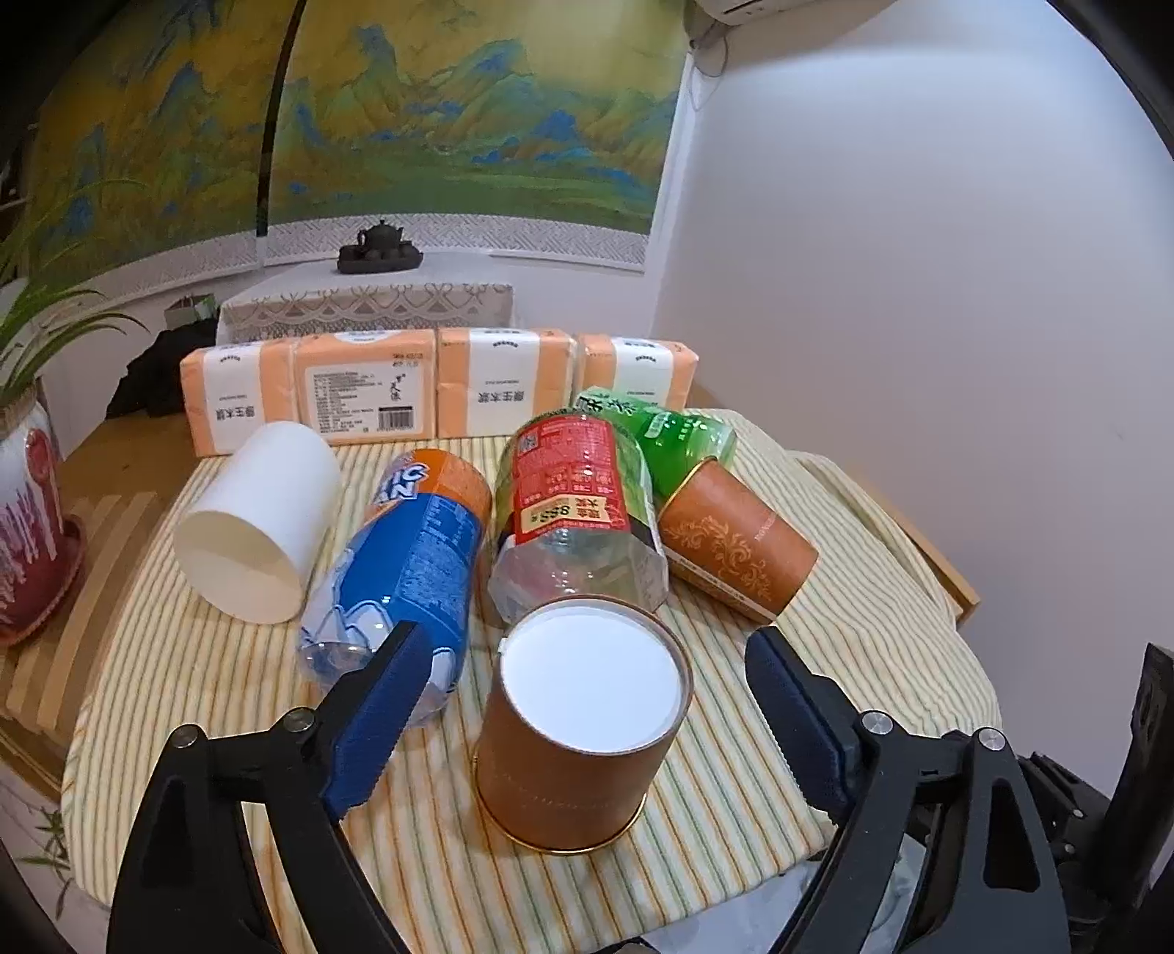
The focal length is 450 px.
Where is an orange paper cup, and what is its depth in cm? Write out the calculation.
Position in the image: (727, 544)
Endpoints: (697, 587), (767, 505)
Size in the image = sqrt((767 - 697)^2 + (587 - 505)^2) = 108 px
Physical size: about 6.0 cm
Distance from the camera = focal length * physical size / size in the image = 450 * 6.0 / 108 = 25.0 cm
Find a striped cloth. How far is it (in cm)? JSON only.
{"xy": [727, 820], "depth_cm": 15.2}
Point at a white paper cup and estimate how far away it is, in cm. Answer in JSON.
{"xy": [246, 541], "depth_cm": 15.9}
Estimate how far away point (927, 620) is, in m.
0.26
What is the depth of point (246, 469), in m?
0.17
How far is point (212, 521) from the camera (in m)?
0.15
